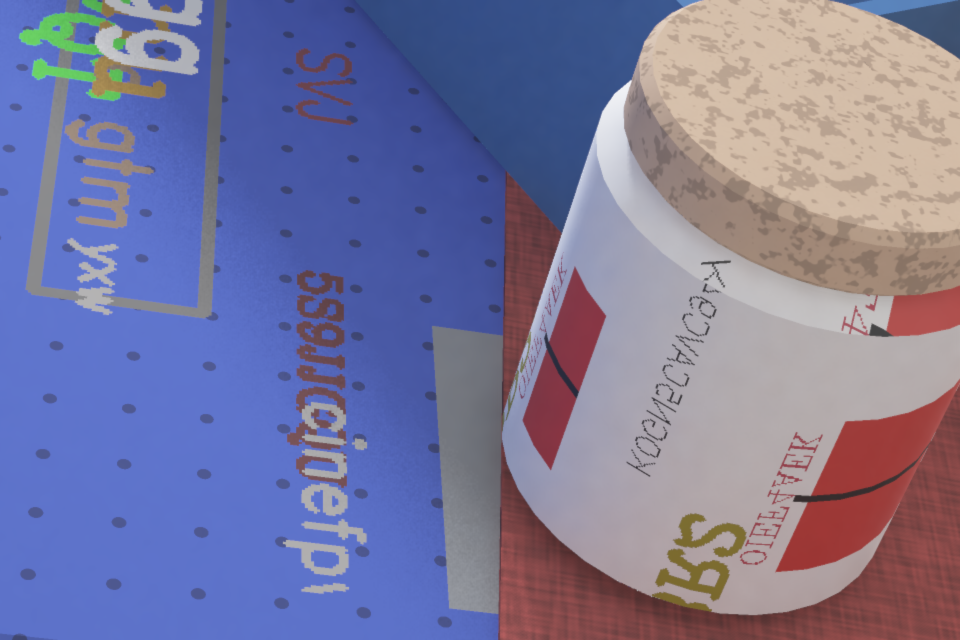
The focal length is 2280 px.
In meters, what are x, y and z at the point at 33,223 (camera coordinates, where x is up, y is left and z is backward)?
(0.021, 0.099, -0.508)

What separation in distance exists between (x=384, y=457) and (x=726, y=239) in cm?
10.5

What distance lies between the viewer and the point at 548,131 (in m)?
0.544

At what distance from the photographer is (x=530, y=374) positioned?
18.24 inches

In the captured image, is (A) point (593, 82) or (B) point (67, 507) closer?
(B) point (67, 507)

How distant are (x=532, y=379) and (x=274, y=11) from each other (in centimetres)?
17.3

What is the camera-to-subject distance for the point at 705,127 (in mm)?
411

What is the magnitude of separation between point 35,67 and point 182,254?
0.073 meters

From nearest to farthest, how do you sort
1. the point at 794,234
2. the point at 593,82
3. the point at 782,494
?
the point at 794,234
the point at 782,494
the point at 593,82

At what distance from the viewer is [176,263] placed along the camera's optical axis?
510 millimetres

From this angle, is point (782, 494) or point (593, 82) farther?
point (593, 82)

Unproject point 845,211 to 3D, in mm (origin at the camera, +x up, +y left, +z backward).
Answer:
(19, -64, -402)

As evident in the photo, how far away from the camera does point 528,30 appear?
542mm

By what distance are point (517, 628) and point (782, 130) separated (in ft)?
0.366

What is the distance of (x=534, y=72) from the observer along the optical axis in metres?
0.544

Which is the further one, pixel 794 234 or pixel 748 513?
pixel 748 513

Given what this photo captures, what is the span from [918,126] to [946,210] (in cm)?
2.5

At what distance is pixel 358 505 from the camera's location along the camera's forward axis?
18.36 inches

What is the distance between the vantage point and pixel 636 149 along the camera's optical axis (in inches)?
16.58

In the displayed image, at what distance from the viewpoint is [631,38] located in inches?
20.11

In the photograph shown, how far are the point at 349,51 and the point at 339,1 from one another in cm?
2.3

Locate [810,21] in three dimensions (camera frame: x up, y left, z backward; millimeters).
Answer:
(59, -65, -448)

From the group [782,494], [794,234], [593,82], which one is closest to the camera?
[794,234]
